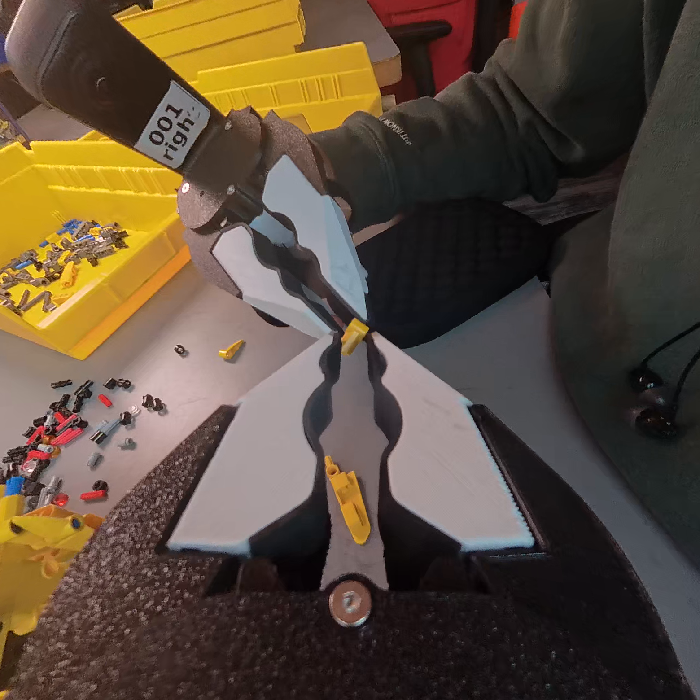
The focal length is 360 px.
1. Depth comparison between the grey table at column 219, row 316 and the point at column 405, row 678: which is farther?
The grey table at column 219, row 316
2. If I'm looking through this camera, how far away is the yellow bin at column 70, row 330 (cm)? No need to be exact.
About 31 centimeters
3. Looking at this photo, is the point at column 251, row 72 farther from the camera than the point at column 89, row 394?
Yes
